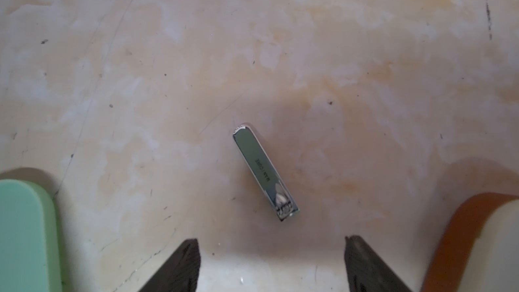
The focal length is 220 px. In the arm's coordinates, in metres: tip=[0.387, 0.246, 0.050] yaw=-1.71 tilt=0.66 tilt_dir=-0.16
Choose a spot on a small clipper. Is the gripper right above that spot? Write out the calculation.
Small clipper: at (244, 135)
Spot straight below the gripper: (267, 236)
Gap right in the image: about -0.015 m
Gap up in the image: about 0.056 m
Image right, in the arm's axes = (cos(yaw), sin(yaw)) = (cos(-1.71), sin(-1.71)) = (-0.139, -0.990)
Image up, in the arm's axes = (-sin(yaw), cos(yaw)) = (0.990, -0.139)
Move = gap right * image right + gap up * image up = -0.015 * (-0.139, -0.990) + 0.056 * (0.990, -0.139) = (0.058, 0.007) m
New position = tip + move = (0.387, 0.246) + (0.058, 0.007) = (0.445, 0.253) m
Length of the move = sqrt(0.058^2 + 0.007^2) = 0.058 m
Lined up (within 0.02 m)? 0.058 >= 0.02, so no
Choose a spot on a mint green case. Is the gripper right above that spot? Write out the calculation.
Mint green case: at (5, 254)
Spot straight below the gripper: (267, 236)
Gap right in the image: about -0.148 m
Gap up in the image: about -0.010 m
Image right, in the arm's axes = (cos(yaw), sin(yaw)) = (cos(-1.71), sin(-1.71)) = (-0.139, -0.990)
Image up, in the arm's axes = (-sin(yaw), cos(yaw)) = (0.990, -0.139)
Move = gap right * image right + gap up * image up = -0.148 * (-0.139, -0.990) + (-0.010) * (0.990, -0.139) = (0.011, 0.148) m
New position = tip + move = (0.387, 0.246) + (0.011, 0.148) = (0.398, 0.394) m
Length of the move = sqrt(0.011^2 + 0.148^2) = 0.148 m
Lined up (within 0.02 m)? 0.148 >= 0.02, so no
